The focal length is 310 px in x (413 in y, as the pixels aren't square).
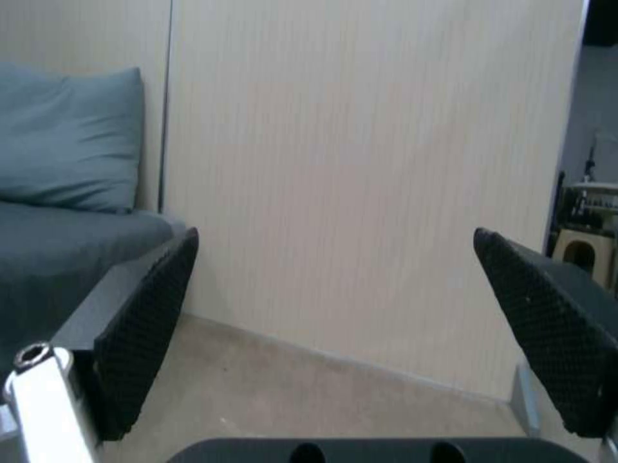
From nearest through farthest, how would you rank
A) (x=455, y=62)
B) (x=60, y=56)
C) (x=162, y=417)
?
(x=162, y=417)
(x=455, y=62)
(x=60, y=56)

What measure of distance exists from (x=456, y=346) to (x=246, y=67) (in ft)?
3.440

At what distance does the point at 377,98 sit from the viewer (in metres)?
1.044

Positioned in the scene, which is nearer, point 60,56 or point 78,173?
point 78,173

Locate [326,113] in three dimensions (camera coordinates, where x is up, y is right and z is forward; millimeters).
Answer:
(307, 55, 1088)

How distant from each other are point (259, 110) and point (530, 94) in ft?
2.871

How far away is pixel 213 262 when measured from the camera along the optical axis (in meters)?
1.249

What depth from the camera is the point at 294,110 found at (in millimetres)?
1112

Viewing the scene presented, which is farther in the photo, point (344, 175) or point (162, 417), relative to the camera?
point (344, 175)

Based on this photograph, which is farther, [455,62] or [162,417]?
[455,62]

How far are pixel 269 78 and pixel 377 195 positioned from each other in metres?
0.495

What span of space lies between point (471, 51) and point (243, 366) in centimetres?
104.4

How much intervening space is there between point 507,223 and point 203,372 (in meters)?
1.023

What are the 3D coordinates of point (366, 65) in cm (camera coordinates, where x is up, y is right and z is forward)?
(41.4, 18.6, 103.9)

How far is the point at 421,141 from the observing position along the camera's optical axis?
1029 mm

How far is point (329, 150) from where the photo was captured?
1.102 metres

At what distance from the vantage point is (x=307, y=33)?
107.0 cm

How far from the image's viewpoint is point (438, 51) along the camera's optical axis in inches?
38.78

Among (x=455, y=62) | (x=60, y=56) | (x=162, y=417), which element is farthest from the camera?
(x=60, y=56)

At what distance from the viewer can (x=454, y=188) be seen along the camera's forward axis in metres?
1.021

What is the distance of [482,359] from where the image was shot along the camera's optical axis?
1.065m

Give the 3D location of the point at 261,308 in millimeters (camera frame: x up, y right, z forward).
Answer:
(-226, -191, 1224)

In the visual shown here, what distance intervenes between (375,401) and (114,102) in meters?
1.214
